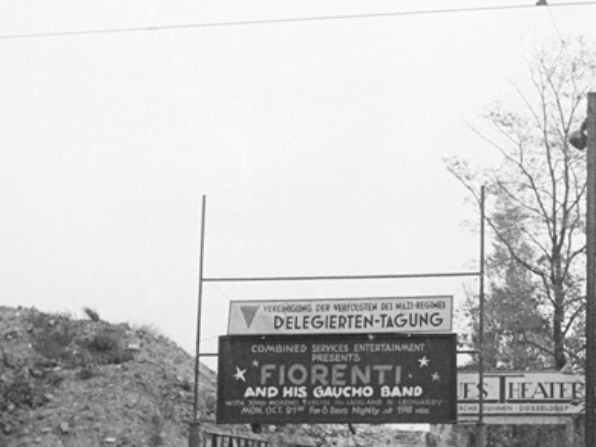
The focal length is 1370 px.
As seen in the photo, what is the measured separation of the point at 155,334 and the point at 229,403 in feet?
56.1

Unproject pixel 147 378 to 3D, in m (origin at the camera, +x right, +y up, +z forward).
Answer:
(-3.43, -3.58, 31.86)

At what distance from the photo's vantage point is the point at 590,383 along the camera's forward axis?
15822 mm

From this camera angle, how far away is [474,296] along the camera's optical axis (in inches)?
1252

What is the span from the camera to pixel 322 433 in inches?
1335

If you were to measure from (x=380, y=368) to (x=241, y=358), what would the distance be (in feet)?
6.78

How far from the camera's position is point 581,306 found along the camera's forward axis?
30.5 metres

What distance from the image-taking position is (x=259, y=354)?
19.8 meters

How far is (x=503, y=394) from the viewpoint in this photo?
19.0 meters

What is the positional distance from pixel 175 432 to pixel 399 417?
11.7 metres

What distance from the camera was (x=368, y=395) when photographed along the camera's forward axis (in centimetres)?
1918

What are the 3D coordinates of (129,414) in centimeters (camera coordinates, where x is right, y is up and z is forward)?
(-360, -410, 2978)

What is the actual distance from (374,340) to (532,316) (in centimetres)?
1186

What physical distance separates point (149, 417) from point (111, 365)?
12.4 ft

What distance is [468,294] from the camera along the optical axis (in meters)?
31.8

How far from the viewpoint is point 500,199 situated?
31452mm

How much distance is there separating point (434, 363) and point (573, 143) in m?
3.94

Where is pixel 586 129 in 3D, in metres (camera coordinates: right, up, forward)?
(3.61, 1.19, 17.03)
